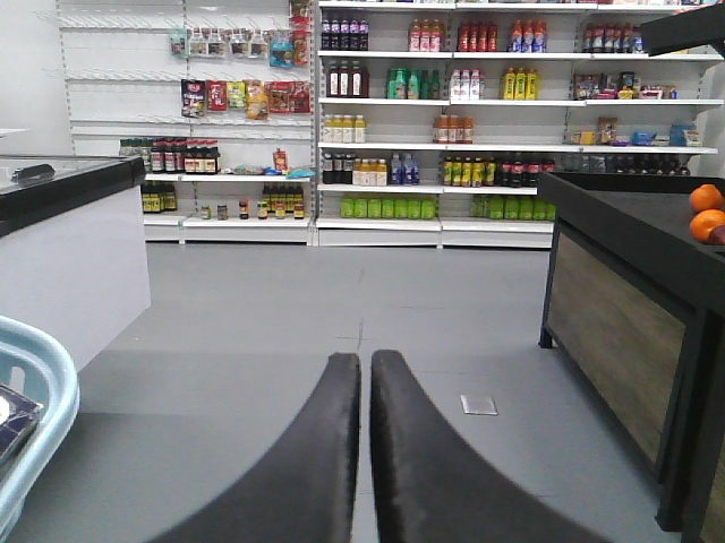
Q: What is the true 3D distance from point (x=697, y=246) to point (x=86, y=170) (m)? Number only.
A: 1.50
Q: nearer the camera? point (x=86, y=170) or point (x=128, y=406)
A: point (x=86, y=170)
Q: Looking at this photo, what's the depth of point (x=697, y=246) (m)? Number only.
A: 1.14
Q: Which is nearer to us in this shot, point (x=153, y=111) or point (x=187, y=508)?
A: point (x=187, y=508)
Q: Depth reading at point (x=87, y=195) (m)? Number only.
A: 1.49
